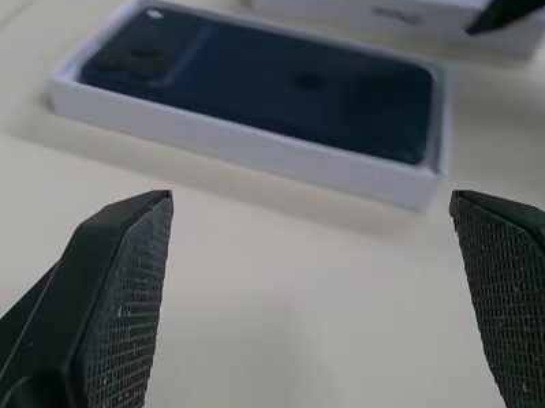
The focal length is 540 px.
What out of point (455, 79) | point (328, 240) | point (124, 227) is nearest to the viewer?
point (124, 227)

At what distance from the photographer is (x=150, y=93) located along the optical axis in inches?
9.10

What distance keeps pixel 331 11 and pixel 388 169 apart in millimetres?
159

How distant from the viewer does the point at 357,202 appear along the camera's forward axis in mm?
225

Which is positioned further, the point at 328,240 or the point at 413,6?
the point at 413,6

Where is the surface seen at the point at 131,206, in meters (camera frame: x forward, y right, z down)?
(0.091, -0.024, 0.000)

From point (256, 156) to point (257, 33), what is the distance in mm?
87

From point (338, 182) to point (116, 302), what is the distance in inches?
6.47

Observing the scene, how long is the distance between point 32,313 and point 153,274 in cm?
2.7

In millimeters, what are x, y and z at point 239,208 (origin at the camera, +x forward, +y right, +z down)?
(216, -13, 1)

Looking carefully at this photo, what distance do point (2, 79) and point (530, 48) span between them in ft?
0.990

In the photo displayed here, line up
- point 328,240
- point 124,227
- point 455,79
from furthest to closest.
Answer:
point 455,79 → point 328,240 → point 124,227

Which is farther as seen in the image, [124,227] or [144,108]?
[144,108]

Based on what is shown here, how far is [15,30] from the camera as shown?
292 mm

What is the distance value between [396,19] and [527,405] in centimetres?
29.2

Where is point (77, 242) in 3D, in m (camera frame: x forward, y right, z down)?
(0.076, -0.028, 0.005)

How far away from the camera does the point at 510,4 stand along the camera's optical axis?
0.274 m

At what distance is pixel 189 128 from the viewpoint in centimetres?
23.1

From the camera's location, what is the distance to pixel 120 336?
7.3cm

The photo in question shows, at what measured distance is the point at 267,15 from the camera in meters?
0.338

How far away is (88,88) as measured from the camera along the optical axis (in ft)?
0.759

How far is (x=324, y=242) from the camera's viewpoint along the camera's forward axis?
208 millimetres
